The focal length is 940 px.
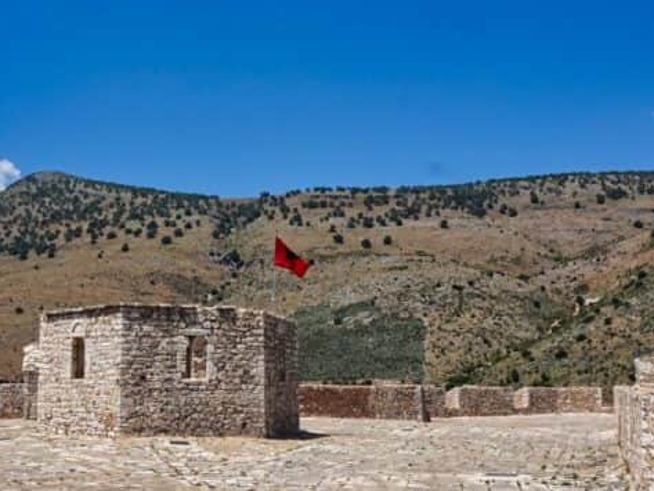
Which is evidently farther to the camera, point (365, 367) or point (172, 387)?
point (365, 367)

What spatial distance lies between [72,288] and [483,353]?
35.0m

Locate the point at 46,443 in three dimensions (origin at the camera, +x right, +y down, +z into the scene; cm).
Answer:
(-584, 412, 1908)

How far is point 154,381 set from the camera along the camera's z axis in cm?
2114

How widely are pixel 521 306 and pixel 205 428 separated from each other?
146 ft

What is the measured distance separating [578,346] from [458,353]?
28.1ft

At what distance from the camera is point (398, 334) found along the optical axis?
2249 inches

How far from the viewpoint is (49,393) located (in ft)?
74.7

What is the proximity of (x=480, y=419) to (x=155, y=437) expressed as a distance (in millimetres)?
13538

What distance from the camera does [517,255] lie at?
8091 cm

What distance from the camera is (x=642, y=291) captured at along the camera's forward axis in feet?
171

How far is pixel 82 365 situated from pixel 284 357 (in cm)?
500

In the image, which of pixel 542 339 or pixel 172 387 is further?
pixel 542 339

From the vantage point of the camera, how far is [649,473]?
10.5 metres

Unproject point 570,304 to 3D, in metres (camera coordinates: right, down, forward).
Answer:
(15.60, 3.90, 62.48)

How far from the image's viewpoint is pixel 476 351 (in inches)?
2150

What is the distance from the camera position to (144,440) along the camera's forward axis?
20.1 m

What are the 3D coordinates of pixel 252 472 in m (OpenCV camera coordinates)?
(-1.29, 3.91, 16.06)

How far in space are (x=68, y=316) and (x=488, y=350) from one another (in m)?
36.1

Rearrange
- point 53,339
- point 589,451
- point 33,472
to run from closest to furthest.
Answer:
point 33,472 < point 589,451 < point 53,339

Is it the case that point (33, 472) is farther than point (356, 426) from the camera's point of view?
No

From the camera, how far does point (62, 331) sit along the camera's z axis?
22.6 m

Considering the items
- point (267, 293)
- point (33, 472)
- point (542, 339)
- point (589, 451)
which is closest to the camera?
point (33, 472)
